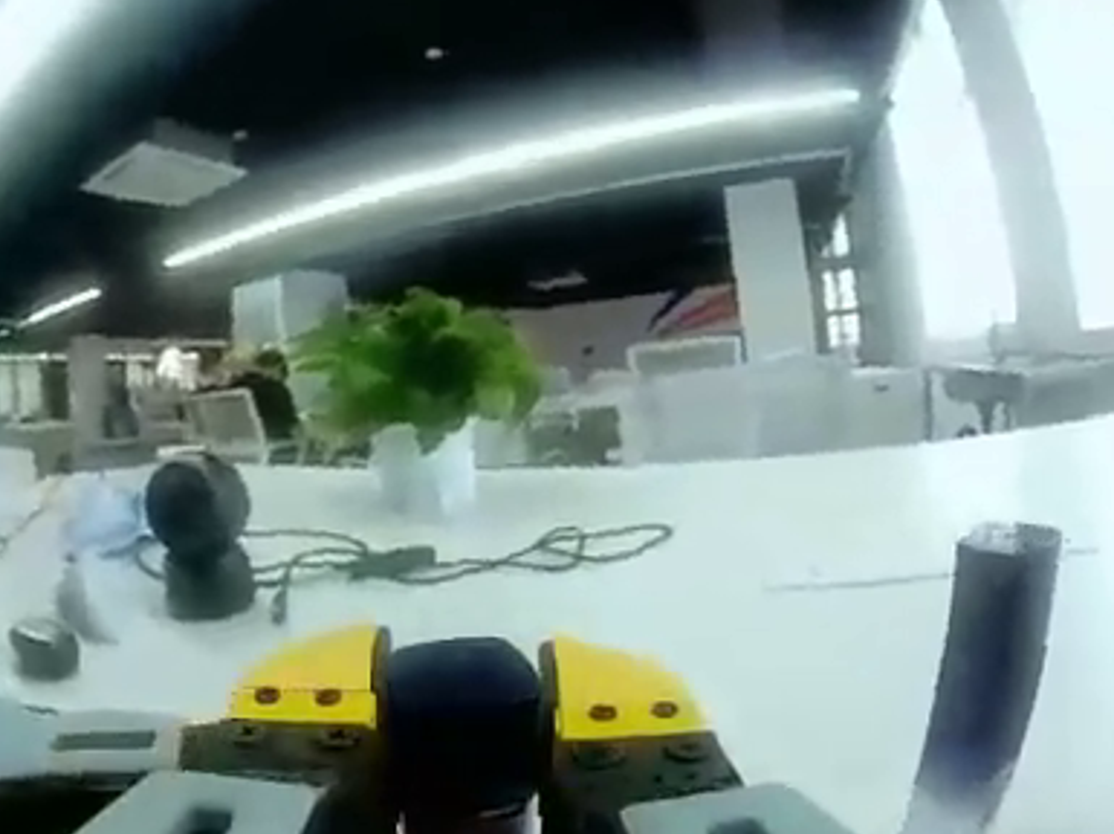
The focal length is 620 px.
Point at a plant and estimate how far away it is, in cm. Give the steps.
Pixel: (421, 360)
Endpoints: (395, 306), (439, 444)
Apparent size = √((439 - 395)² + (444 - 306)²) = 145 px
Real size ≈ 19.9 cm
Distance from the camera = focal length · real size / apparent size = 620 · 19.9 / 145 = 85.1 cm
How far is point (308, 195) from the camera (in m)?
4.332
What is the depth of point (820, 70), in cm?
327.3
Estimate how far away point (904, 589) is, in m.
0.356
